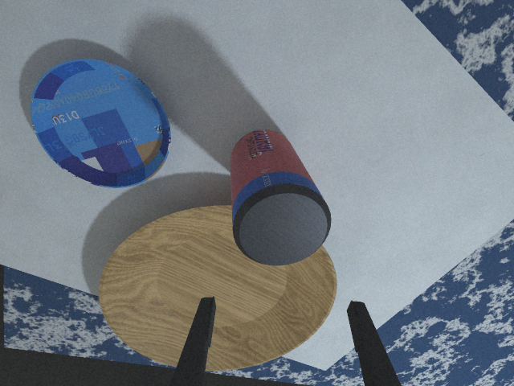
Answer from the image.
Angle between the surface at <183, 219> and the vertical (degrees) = 58
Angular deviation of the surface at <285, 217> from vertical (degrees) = 90
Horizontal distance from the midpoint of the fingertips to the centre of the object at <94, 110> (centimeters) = 13.3
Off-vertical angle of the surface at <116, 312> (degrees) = 58
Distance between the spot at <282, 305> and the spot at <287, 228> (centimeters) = 24.7
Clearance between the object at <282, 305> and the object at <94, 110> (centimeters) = 3.8
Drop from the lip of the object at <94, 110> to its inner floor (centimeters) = 1.3
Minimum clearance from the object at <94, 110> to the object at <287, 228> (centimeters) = 5.6
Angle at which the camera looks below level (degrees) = 60
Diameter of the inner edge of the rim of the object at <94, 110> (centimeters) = 10.9
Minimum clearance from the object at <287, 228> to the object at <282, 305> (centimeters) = 0.5
